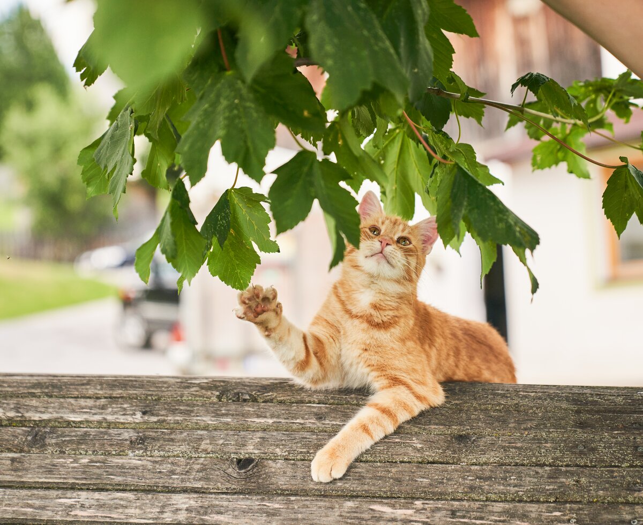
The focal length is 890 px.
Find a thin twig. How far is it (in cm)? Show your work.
Pixel: (515, 106)
Endpoints: (426, 90), (600, 118)
Apparent span = √((600 - 426)² + (118 - 90)²) = 176 px
Actual span ≈ 22.4 cm
Depth = focal length × actual span / apparent span = 890 × 22.4 / 176 = 113.3 cm
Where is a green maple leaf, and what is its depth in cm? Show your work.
Pixel: (480, 216)
Endpoints: (436, 169), (537, 280)
Apparent span = √((537 - 436)² + (280 - 169)²) = 150 px
Actual span ≈ 15.7 cm
Depth = focal length × actual span / apparent span = 890 × 15.7 / 150 = 93.2 cm
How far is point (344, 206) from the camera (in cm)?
87.0
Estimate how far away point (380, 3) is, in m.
0.869
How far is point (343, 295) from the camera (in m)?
1.666
